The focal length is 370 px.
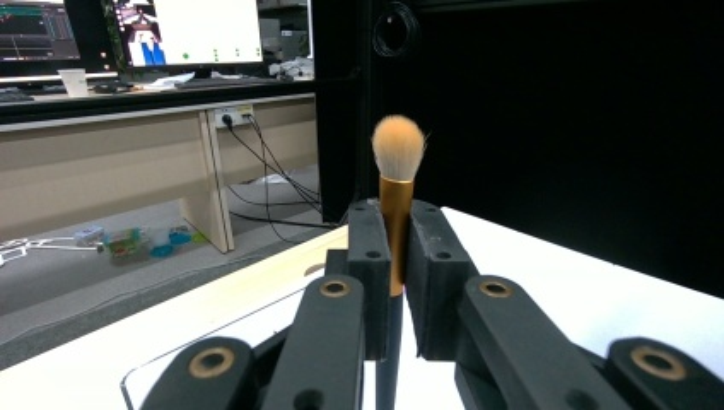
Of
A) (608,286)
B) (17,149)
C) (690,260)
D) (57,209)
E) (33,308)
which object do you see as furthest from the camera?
(33,308)

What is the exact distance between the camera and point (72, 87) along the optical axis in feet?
4.108

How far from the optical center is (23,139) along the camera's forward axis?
1.184 m

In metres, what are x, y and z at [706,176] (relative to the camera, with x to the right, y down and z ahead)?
(0.801, -0.067, 0.857)

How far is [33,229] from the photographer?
50.77 inches

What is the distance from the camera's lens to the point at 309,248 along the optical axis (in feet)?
1.768

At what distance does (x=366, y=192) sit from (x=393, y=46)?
22.54 inches

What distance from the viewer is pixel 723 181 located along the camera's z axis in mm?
839

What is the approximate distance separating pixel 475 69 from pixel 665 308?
3.109ft

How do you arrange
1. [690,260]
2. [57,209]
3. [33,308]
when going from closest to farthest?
[690,260], [57,209], [33,308]

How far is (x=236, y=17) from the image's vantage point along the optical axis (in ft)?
5.796

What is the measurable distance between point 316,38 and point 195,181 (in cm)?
79.7

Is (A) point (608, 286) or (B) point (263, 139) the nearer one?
(A) point (608, 286)

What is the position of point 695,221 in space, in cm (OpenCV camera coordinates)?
(81.0, 3.8, 89.2)

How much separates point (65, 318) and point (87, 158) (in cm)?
62.6

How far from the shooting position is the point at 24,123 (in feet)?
2.593

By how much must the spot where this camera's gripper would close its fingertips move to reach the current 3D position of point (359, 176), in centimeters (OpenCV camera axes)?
(-2.0, -12.8, 143.9)

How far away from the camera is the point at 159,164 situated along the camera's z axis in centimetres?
147.6

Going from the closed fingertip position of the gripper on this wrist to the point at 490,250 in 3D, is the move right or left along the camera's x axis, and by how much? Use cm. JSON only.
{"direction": "right", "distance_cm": 15.9}

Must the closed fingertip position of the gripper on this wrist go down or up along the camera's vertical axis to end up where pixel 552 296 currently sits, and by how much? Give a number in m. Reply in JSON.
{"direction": "down", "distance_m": 0.090}

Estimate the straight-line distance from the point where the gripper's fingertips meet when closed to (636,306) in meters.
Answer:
0.395

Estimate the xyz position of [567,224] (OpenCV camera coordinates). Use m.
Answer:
(0.617, 0.057, 1.105)

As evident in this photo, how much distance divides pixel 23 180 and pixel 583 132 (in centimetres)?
174.4

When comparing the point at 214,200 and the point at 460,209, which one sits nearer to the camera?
the point at 460,209

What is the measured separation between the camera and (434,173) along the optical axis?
1.377 m

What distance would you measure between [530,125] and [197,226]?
1.651 meters

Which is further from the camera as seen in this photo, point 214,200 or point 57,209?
point 214,200
